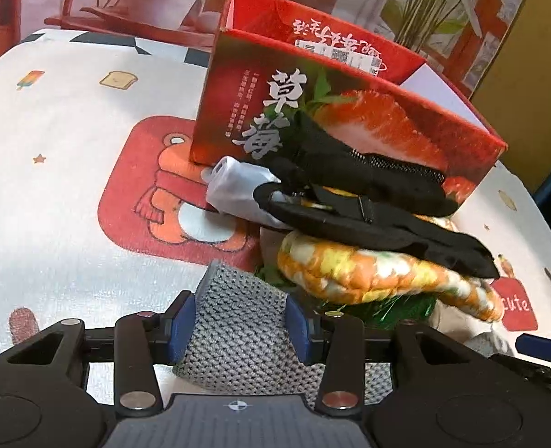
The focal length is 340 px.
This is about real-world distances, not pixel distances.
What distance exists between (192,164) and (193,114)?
0.266 ft

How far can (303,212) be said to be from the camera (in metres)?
0.186

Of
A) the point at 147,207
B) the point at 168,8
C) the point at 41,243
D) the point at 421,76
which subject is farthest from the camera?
the point at 168,8

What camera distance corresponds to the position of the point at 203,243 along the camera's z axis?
9.44 inches

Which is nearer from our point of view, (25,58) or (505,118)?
(25,58)

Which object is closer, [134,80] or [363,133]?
[363,133]

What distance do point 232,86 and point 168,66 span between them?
0.723 ft

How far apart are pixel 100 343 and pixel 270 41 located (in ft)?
0.687

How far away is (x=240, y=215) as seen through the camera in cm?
24.7

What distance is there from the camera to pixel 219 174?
231mm

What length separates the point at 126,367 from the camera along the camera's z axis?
6.9cm

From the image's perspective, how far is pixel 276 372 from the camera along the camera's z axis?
0.140 metres

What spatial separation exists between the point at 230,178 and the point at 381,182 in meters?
0.126

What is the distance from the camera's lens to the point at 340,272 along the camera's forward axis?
0.570 feet

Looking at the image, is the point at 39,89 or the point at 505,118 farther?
the point at 505,118

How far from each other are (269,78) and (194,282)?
0.151m

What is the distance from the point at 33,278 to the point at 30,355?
13.4 centimetres

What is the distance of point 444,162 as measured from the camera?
0.967 ft

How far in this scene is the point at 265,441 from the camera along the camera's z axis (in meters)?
0.050

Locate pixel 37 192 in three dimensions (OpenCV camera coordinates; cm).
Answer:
(-17.8, -2.4, 21.4)

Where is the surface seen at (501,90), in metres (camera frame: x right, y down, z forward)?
(0.524, -0.296, 0.616)

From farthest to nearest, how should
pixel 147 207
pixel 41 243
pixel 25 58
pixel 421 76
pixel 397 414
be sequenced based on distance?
pixel 421 76
pixel 25 58
pixel 147 207
pixel 41 243
pixel 397 414

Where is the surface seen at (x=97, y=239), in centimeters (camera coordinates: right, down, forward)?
(-11.9, 1.1, 21.0)
